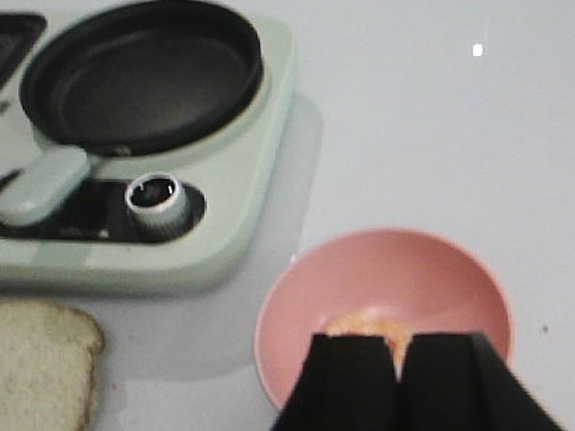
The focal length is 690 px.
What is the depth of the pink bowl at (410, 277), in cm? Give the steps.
Real span: about 13.1 cm
Edge pixels: (255, 332), (493, 282)
Span in pixels = sqrt((493 - 255)^2 + (332 - 282)^2) = 243 px
Distance from the camera = focal length * real span / span in pixels = 690 * 13.1 / 243 = 37.2 cm
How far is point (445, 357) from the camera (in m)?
0.104
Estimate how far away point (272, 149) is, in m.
0.470
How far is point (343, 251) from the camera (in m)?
0.401
